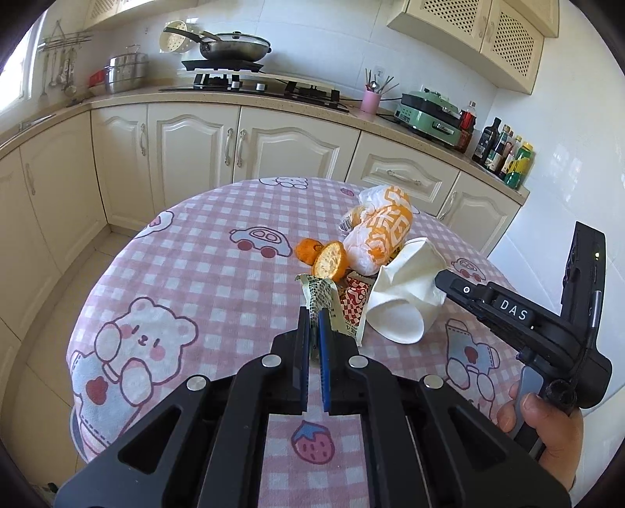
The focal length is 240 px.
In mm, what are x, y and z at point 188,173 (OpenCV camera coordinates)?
(-491, -320, 824)

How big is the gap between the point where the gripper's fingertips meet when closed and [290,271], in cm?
10.3

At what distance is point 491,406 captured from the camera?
148mm

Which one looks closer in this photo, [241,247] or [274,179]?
[241,247]

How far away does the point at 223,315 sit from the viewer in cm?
17.6

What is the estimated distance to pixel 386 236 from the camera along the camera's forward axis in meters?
0.216

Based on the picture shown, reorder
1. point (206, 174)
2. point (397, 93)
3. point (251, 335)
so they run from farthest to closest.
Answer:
point (397, 93)
point (206, 174)
point (251, 335)

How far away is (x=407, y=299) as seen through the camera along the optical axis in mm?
178

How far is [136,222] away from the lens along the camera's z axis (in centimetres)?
100.0

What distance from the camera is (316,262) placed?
0.772 feet

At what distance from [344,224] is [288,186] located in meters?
0.126

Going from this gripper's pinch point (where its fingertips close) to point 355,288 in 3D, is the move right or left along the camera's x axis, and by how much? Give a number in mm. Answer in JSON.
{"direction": "right", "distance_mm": 39}

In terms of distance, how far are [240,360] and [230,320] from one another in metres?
0.035

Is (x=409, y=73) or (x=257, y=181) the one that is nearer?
(x=257, y=181)

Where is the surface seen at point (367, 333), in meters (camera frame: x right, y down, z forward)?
(0.047, 0.067, 0.195)

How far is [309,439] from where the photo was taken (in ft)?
0.394

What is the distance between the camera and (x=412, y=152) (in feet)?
2.370

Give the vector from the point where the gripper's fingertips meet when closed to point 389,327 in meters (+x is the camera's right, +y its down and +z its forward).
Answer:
(0.066, 0.027, 0.062)

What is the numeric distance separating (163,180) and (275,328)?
970 millimetres

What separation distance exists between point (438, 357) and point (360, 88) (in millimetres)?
1288

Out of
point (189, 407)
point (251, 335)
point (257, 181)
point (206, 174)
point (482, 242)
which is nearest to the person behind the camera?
point (189, 407)

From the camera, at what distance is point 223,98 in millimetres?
634

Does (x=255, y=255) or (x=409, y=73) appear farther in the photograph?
(x=409, y=73)

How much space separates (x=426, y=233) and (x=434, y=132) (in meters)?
0.668

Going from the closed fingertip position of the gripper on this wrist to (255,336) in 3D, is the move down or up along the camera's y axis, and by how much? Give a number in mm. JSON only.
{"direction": "down", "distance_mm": 26}

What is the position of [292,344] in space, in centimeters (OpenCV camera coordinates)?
(-0.8, 3.5, 8.9)

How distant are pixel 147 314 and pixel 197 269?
64 mm
